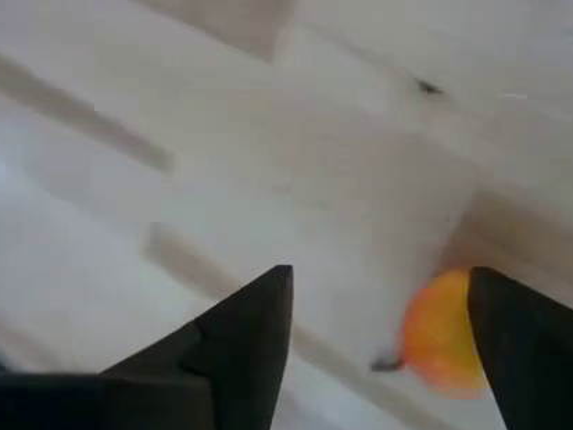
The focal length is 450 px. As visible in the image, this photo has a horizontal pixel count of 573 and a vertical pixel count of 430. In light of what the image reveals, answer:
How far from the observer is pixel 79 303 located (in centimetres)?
21.6

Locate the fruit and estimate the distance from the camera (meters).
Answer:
(440, 336), 0.111 meters

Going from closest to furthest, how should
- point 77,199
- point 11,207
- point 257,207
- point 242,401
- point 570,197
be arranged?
1. point 242,401
2. point 570,197
3. point 257,207
4. point 77,199
5. point 11,207

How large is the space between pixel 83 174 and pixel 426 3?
0.15 meters

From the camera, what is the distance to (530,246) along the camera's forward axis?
0.12m

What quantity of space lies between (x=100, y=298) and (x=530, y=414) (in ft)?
0.60

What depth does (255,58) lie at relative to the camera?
148 millimetres

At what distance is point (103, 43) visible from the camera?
178 mm

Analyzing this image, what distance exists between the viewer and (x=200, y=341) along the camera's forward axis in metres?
0.07

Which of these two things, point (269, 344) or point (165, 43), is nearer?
point (269, 344)

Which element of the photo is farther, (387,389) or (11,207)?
(11,207)

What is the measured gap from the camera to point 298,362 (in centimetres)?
16.4

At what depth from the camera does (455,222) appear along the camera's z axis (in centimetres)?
12.7

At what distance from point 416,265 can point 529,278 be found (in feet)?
0.11

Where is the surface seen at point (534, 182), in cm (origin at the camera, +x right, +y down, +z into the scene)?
(6.7, -0.9, 11.5)

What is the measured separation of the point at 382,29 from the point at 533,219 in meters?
0.07

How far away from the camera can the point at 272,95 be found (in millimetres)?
148

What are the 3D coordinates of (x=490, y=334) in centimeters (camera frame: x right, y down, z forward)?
(4.1, 2.4, 8.7)
